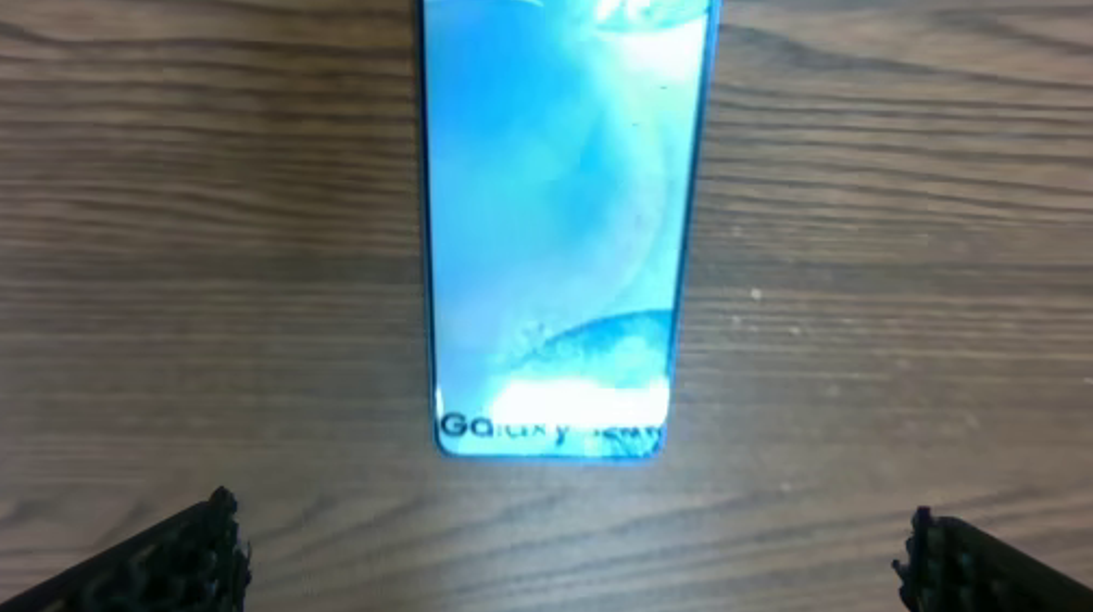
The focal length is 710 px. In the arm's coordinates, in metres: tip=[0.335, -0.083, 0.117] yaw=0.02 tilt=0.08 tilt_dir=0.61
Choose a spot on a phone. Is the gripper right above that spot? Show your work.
Phone: pixel (568, 14)
Where the gripper would land: (552, 247)
Offset right in the picture ≈ 0.004 m
Offset up in the picture ≈ 0.063 m
Picture right, in the arm's axes = (cos(yaw), sin(yaw)) = (cos(0.02), sin(0.02)) = (1.000, 0.020)
Picture up, in the arm's axes = (-sin(yaw), cos(yaw)) = (-0.020, 1.000)
Move = offset right * picture right + offset up * picture up = 0.004 * (1.000, 0.020) + 0.063 * (-0.020, 1.000) = (0.003, 0.063) m
Target = tip + move = (0.335, -0.083) + (0.003, 0.063) = (0.338, -0.020) m
Distance to move = sqrt(0.003^2 + 0.063^2) = 0.063 m
Lined up (within 0.02 m)? 0.063 >= 0.02, so no
